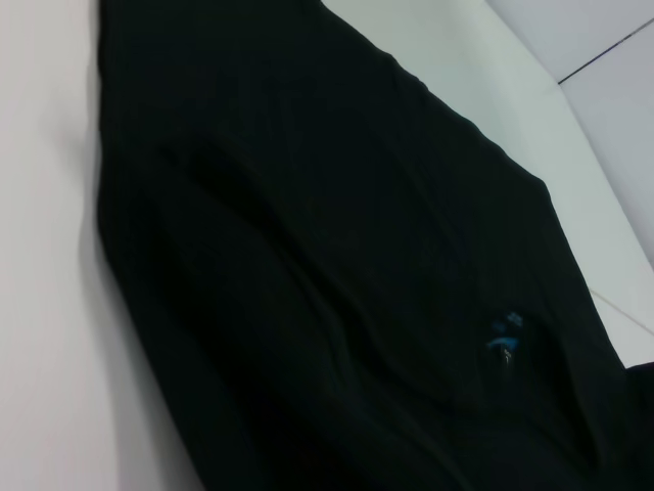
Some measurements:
Which is farther away in this picture, the surface at [41, 217] or the shirt located at [337, 267]?

the shirt located at [337, 267]

What's the depth of the label located at [503, 333] in this frame?

about 39.2 cm

What's the z-distance of the surface at [276, 76] from the camera?

about 34.3 cm

